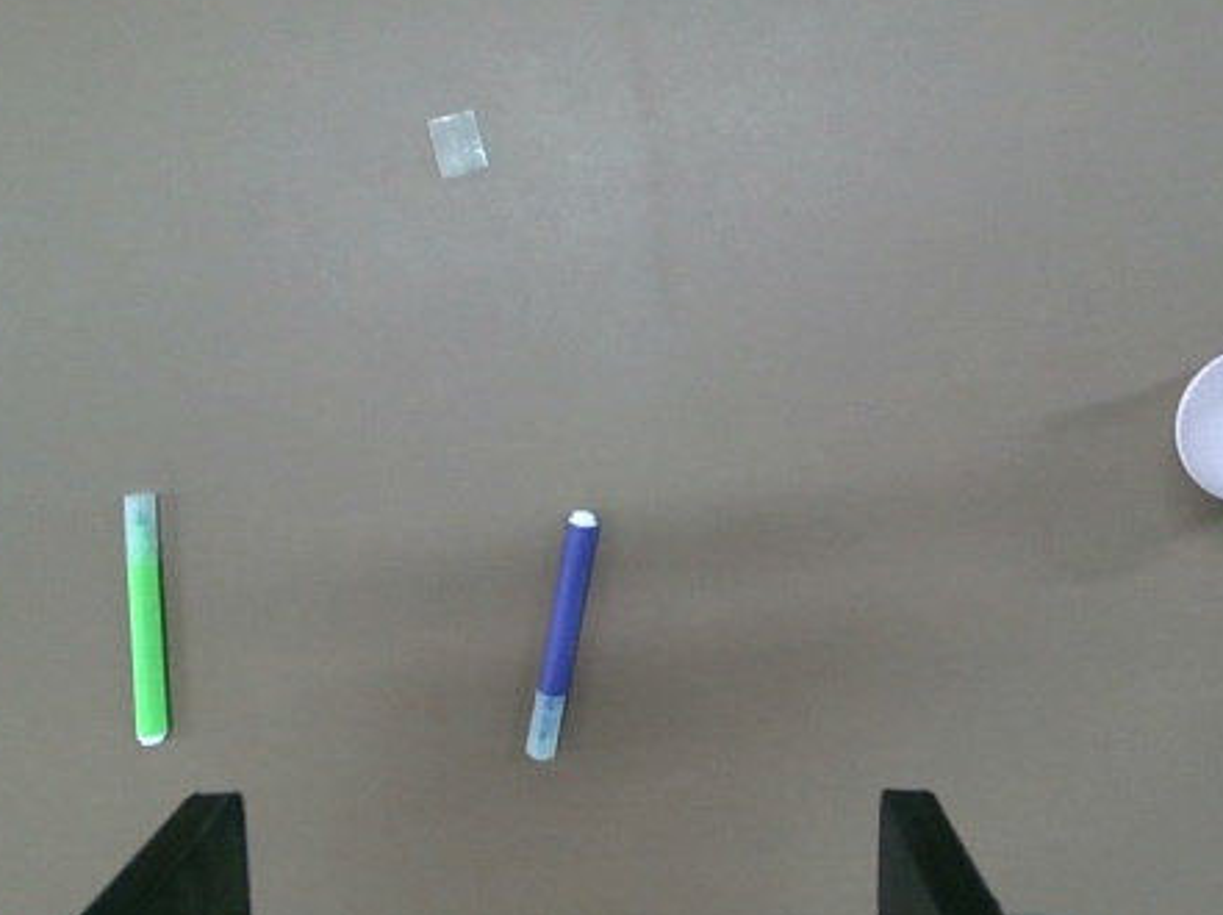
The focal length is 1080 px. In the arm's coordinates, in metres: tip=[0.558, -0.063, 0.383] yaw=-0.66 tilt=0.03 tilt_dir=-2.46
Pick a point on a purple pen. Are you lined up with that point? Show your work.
Purple pen: pixel (583, 525)
Going straight down, the gripper lands at: (618, 445)
Gap right in the image ≈ -0.018 m
Gap up in the image ≈ -0.039 m
Image right, in the arm's axes = (cos(yaw), sin(yaw)) = (cos(-0.66), sin(-0.66)) = (0.790, -0.613)
Image up, in the arm's axes = (-sin(yaw), cos(yaw)) = (0.613, 0.790)
Move = gap right × image right + gap up × image up = -0.018 × (0.790, -0.613) + (-0.039) × (0.613, 0.790) = (-0.038, -0.020) m
New position = tip + move = (0.558, -0.063) + (-0.038, -0.020) = (0.520, -0.083) m
Distance to move = √((-0.038)² + (-0.020)²) = 0.043 m
Lined up (within 0.02 m)? 0.043 ≥ 0.02, so no
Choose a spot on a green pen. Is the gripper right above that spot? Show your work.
Green pen: pixel (140, 508)
Going straight down, the gripper lands at: (618, 445)
Gap right in the image ≈ -0.239 m
Gap up in the image ≈ -0.028 m
Image right, in the arm's axes = (cos(yaw), sin(yaw)) = (cos(-0.66), sin(-0.66)) = (0.790, -0.613)
Image up, in the arm's axes = (-sin(yaw), cos(yaw)) = (0.613, 0.790)
Move = gap right × image right + gap up × image up = -0.239 × (0.790, -0.613) + (-0.028) × (0.613, 0.790) = (-0.206, 0.124) m
New position = tip + move = (0.558, -0.063) + (-0.206, 0.124) = (0.352, 0.061) m
Distance to move = √((-0.206)² + 0.124²) = 0.240 m
Lined up (within 0.02 m)? 0.240 ≥ 0.02, so no
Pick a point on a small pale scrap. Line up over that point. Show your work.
Small pale scrap: pixel (453, 134)
Going straight down, the gripper lands at: (618, 445)
Gap right in the image ≈ -0.077 m
Gap up in the image ≈ 0.153 m
Image right, in the arm's axes = (cos(yaw), sin(yaw)) = (cos(-0.66), sin(-0.66)) = (0.790, -0.613)
Image up, in the arm's axes = (-sin(yaw), cos(yaw)) = (0.613, 0.790)
Move = gap right × image right + gap up × image up = -0.077 × (0.790, -0.613) + 0.153 × (0.613, 0.790) = (0.033, 0.168) m
New position = tip + move = (0.558, -0.063) + (0.033, 0.168) = (0.591, 0.105) m
Distance to move = √(0.033² + 0.168²) = 0.171 m
Lined up to begin with (within 0.02 m)? 0.171 ≥ 0.02, so no
